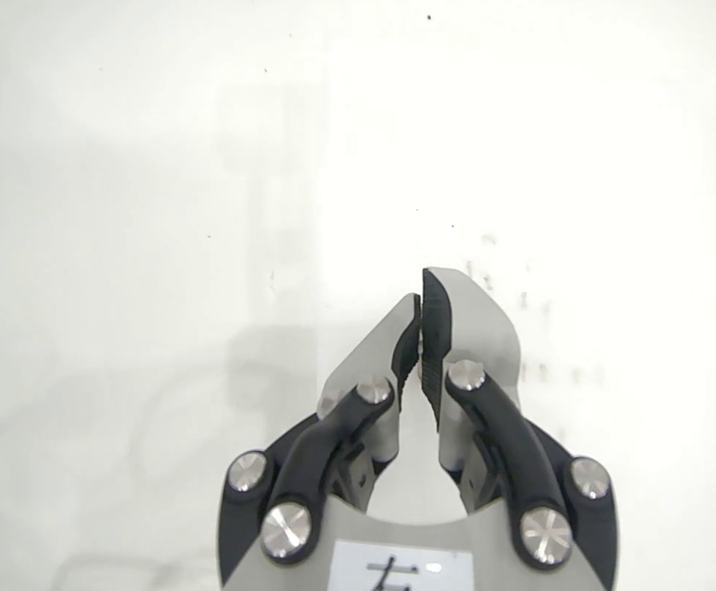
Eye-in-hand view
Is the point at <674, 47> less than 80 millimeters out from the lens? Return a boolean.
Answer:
False
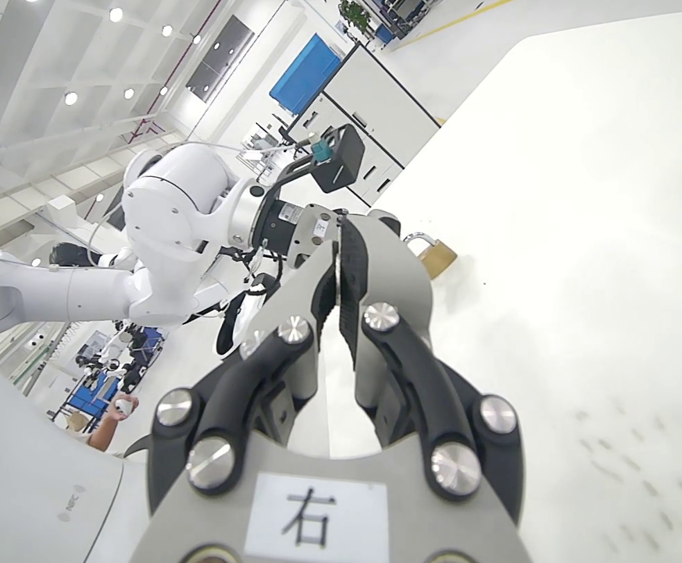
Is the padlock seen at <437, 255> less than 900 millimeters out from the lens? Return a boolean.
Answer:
True
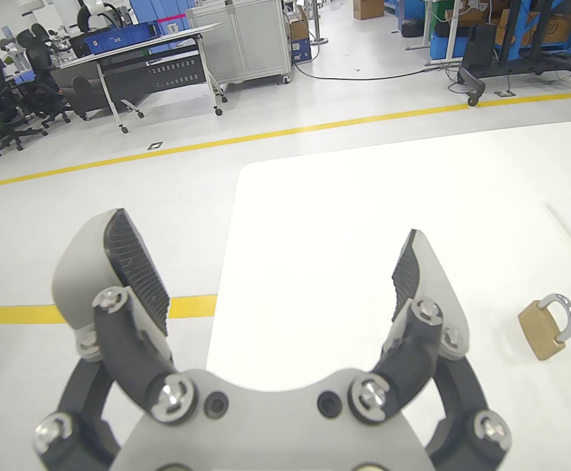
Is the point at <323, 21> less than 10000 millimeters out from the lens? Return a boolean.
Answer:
True
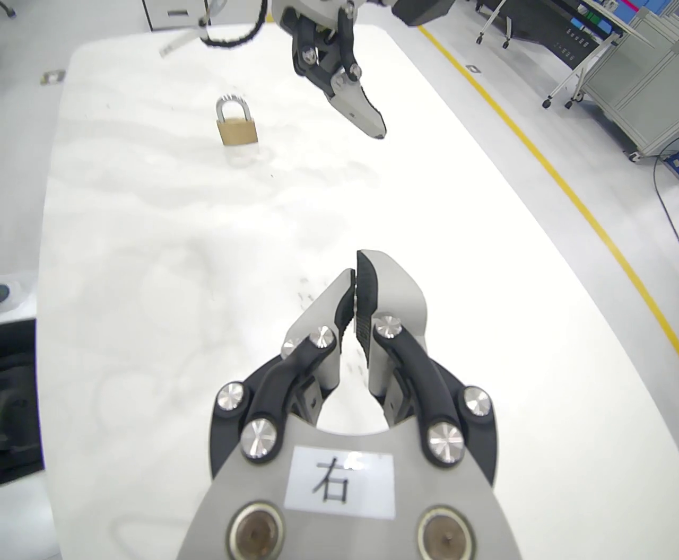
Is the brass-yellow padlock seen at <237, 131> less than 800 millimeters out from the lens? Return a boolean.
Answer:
True
